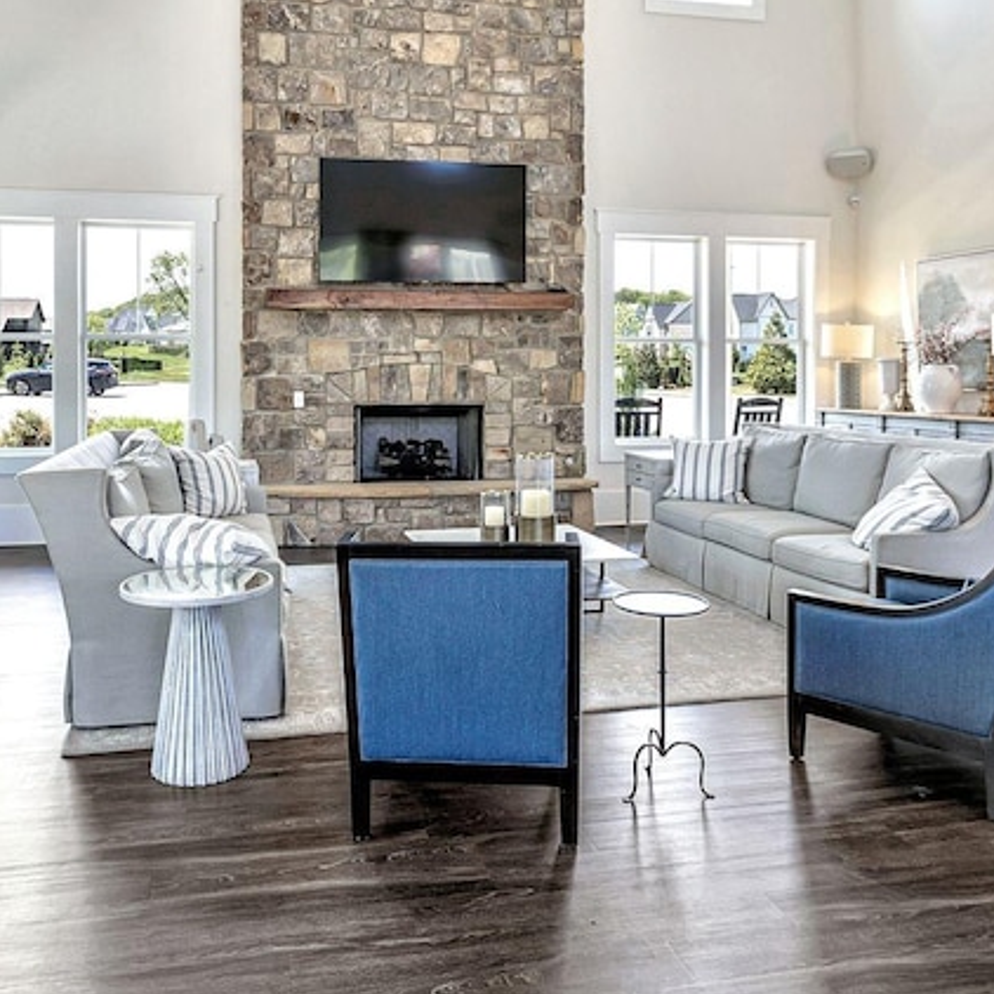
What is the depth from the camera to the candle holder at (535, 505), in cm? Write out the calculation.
Edge pixels: (535, 454), (534, 544)
Actual span across the line of sight ≈ 36.6 cm
Apparent span = sqrt((535 - 534)^2 + (544 - 454)^2) = 90 px
Focal length ≈ 1100 px
Depth = focal length * actual span / apparent span = 1100 * 36.6 / 90 = 447.3 cm
